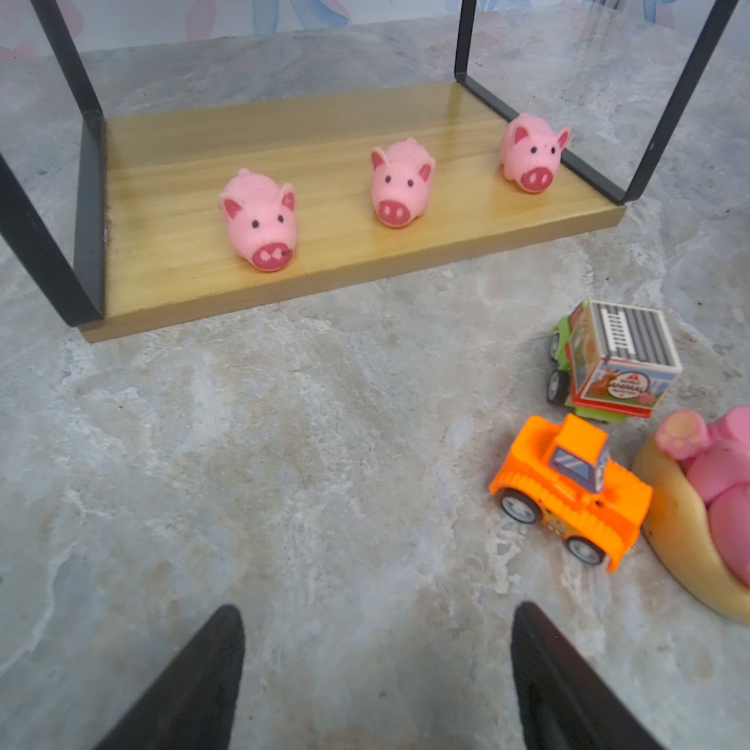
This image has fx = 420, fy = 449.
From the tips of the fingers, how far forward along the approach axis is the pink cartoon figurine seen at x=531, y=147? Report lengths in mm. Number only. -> 203
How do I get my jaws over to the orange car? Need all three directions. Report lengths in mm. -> right by 56, then up by 6, then forward by 39
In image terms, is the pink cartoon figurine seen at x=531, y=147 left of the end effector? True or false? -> false
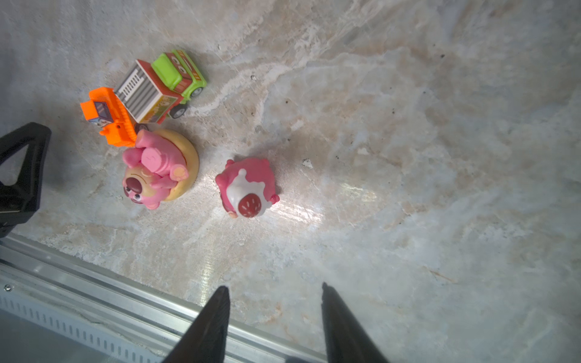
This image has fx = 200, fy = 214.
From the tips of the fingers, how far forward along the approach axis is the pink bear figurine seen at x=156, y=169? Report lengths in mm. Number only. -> 81
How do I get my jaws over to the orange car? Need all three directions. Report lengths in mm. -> left by 128, then up by 63, then forward by 101
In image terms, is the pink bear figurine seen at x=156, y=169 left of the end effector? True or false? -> true
